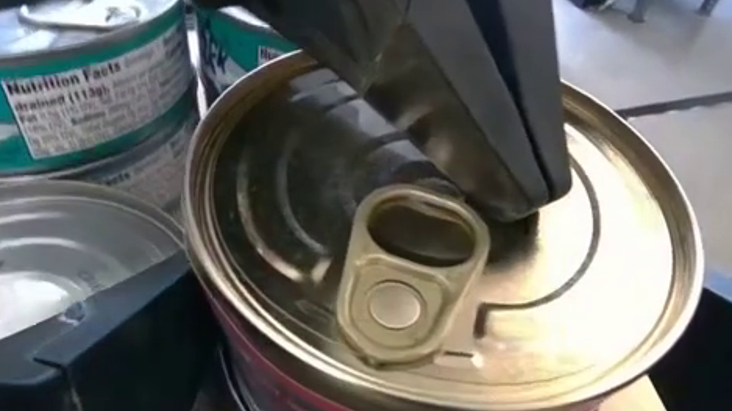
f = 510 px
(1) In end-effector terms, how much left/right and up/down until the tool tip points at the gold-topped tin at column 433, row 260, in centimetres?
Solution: 0.3 to the left and 1.5 up
